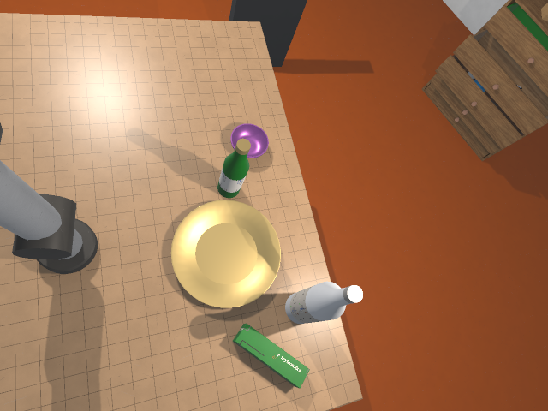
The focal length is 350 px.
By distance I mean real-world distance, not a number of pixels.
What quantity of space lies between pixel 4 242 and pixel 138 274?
11.32 inches

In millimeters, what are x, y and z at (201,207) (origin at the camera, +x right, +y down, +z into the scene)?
(-181, 5, 884)

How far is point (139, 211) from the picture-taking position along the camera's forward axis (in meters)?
0.865

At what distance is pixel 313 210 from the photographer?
1.954 m

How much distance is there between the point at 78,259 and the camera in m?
0.761

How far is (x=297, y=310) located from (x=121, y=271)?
0.412 m

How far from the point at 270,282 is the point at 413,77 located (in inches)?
88.34

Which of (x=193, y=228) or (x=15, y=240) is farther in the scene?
(x=193, y=228)

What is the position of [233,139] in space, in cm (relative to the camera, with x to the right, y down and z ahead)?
(-11.3, -18.5, 98.2)

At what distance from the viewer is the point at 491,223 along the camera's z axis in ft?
7.371

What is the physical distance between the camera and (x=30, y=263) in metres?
0.766

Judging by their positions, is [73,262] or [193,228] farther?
[193,228]

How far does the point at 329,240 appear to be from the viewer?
6.282 feet

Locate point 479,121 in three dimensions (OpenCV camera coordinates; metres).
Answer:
(1.209, -0.495, 2.069)

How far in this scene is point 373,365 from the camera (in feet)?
5.710

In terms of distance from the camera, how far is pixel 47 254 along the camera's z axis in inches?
25.46

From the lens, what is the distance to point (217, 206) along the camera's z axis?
0.900 metres

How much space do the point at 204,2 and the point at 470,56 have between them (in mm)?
1642

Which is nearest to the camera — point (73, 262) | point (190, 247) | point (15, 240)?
point (15, 240)

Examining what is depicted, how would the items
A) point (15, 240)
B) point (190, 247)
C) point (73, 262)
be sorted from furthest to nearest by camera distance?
point (190, 247)
point (73, 262)
point (15, 240)

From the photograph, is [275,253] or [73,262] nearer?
[73,262]

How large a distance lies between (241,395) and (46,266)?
501mm

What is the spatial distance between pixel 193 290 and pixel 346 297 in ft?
1.220
